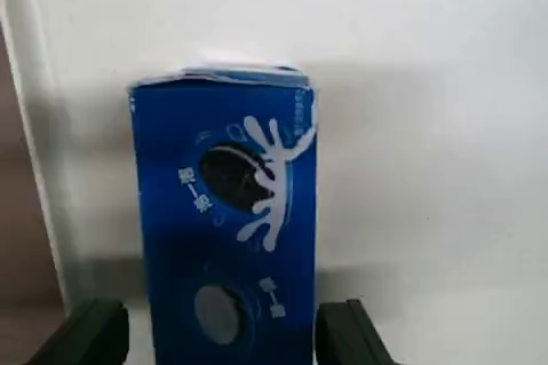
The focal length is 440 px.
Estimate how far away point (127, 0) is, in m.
0.18
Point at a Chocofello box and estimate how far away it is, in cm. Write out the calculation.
Pixel: (225, 135)
Edges: (144, 254), (314, 254)
Size in pixels = 314 - 144 = 170 px
Actual size ≈ 5.3 cm
Depth = focal length × actual size / size in pixels = 440 × 5.3 / 170 = 13.7 cm
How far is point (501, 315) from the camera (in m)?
0.20
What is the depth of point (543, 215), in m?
0.19
